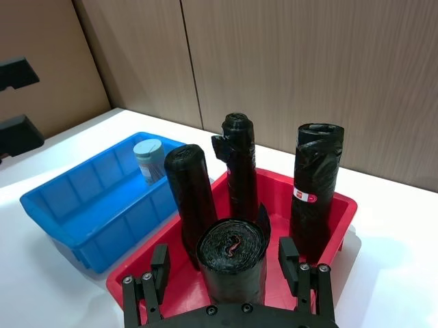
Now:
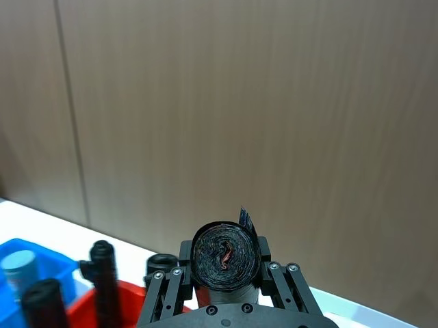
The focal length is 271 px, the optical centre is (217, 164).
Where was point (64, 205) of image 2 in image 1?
[177, 107]
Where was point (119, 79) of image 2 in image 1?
out of view
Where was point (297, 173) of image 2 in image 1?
out of view
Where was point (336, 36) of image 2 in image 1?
out of view
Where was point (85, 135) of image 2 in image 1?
[195, 15]
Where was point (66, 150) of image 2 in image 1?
[175, 40]
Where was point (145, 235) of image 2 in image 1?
[266, 131]
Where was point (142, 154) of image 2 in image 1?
[266, 22]
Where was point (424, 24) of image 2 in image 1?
out of view
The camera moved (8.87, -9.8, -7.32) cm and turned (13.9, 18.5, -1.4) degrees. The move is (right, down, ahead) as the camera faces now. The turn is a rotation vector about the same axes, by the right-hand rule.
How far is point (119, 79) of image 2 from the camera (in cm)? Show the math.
Match in image 1: out of view, so can't triangulate
Depth by eye ≈ 52.3 cm
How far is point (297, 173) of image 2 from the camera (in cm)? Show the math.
Match in image 1: out of view, so can't triangulate
Depth by eye ≈ 44.3 cm
